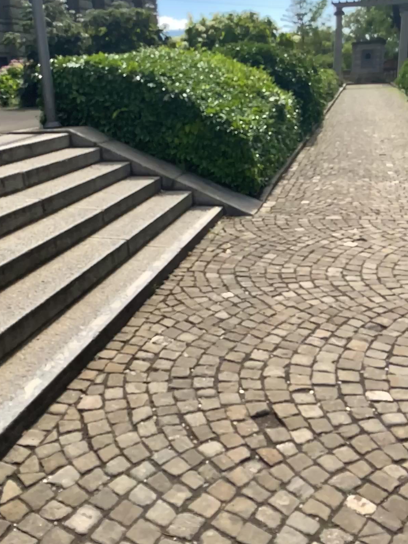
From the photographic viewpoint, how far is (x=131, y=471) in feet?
6.84

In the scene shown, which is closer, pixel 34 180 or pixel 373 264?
pixel 373 264

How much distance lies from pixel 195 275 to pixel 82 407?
1807 millimetres

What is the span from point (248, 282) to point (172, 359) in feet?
4.02

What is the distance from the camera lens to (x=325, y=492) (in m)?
1.95

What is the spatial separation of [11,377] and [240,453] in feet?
3.69

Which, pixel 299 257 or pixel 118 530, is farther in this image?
pixel 299 257

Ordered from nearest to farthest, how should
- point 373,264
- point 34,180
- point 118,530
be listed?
point 118,530 → point 373,264 → point 34,180

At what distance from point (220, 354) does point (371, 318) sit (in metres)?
1.02

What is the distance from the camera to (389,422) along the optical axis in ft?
7.61

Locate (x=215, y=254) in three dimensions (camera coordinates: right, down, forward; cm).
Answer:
(10, -15, 454)

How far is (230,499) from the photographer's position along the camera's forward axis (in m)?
1.94

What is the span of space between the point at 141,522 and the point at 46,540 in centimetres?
31

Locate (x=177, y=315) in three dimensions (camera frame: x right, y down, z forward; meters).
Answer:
(-0.17, 0.28, 3.41)

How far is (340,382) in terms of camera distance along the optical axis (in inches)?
104

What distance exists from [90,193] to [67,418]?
9.00 ft

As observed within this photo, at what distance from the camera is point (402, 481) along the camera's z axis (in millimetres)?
1982

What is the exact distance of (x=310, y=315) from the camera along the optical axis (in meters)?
3.38

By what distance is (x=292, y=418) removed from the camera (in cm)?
238

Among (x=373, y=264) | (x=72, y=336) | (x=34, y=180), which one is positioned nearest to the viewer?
(x=72, y=336)

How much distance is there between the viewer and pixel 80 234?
4003 mm

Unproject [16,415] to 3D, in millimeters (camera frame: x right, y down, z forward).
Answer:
(-773, 590, 2233)

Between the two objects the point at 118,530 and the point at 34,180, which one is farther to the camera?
the point at 34,180
